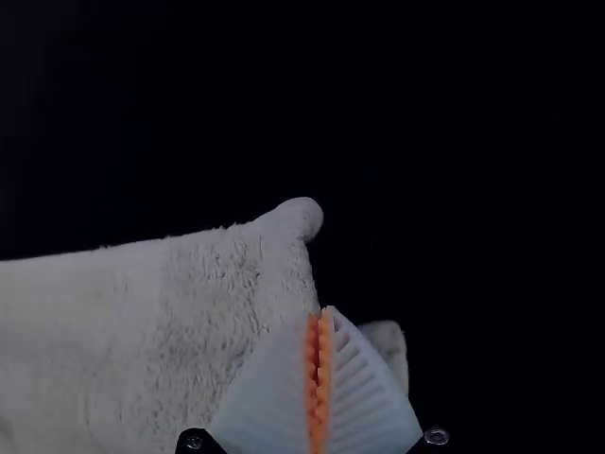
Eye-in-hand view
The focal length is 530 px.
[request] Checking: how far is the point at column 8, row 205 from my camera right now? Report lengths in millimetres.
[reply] 325 millimetres
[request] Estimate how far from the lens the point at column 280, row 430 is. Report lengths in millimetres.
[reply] 102 millimetres
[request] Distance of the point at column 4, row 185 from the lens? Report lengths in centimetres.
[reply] 33.5 centimetres
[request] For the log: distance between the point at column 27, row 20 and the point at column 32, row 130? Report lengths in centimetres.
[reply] 16.3 centimetres
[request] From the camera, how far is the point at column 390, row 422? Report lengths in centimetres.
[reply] 10.3 centimetres
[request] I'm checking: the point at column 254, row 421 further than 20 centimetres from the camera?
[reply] No
